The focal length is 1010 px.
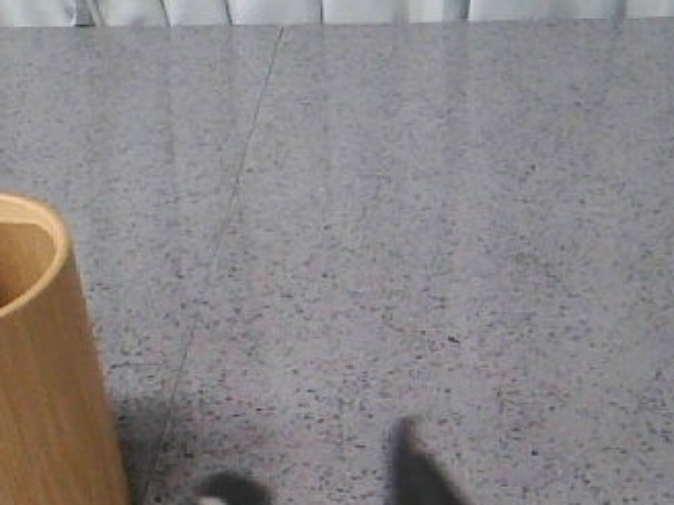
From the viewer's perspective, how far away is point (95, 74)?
27.97 inches

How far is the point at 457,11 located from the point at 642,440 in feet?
1.414

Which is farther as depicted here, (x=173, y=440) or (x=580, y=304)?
(x=580, y=304)

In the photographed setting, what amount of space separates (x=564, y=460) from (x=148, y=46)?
47.2 cm

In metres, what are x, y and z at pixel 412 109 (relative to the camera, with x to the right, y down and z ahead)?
(0.048, -0.091, 0.649)

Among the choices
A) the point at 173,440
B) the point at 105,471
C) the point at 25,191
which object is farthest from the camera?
the point at 25,191

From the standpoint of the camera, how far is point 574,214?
1.788 ft

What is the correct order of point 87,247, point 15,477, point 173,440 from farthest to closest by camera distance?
point 87,247
point 173,440
point 15,477

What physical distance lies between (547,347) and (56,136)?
0.349 metres

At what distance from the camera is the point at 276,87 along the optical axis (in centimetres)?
68.3

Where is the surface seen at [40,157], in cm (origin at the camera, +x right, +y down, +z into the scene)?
(-18.3, -5.9, 62.1)

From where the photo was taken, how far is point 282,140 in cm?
62.5

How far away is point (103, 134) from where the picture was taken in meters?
0.639

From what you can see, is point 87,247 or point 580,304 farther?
point 87,247

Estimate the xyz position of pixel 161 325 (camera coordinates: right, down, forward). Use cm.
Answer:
(-8.5, 3.5, 48.3)

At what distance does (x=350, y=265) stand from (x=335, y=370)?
7.8cm

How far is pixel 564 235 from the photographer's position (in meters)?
0.531

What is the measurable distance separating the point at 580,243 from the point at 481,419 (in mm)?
140

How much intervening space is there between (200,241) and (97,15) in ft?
1.034

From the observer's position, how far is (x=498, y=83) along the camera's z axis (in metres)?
0.672

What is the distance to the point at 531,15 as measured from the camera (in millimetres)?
754

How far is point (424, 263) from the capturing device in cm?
51.5

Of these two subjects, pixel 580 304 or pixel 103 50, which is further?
pixel 103 50
